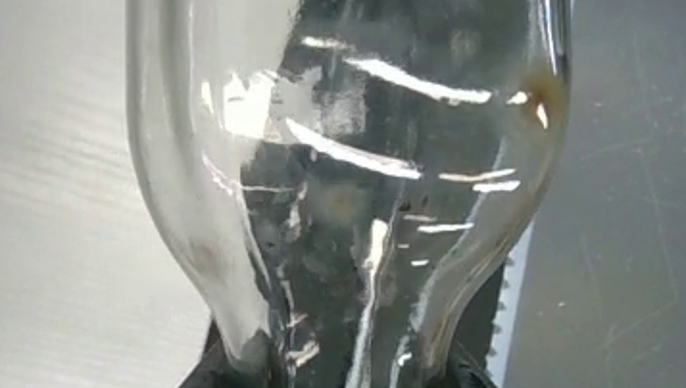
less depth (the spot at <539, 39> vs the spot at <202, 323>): spot at <539, 39>
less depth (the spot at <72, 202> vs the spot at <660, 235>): spot at <72, 202>
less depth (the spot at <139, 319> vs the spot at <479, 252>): spot at <479, 252>
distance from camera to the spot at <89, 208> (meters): 0.299
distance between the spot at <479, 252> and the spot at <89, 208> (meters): 0.219
